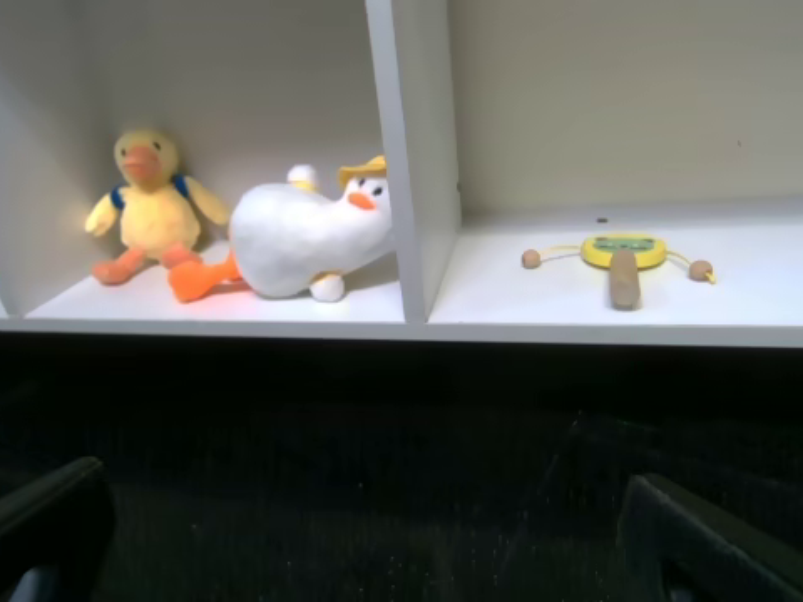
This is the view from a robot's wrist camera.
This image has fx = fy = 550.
Prompt: How far in front of the tool tip does the wooden handle at (623,261) sit along the gripper's axis, ignoring sideways offset?
A. 0.480 m
B. 0.973 m
C. 0.237 m
Response: C.

Prompt: The wooden handle at (623,261), left of the hand or right of it?
A. right
B. left
Response: A.

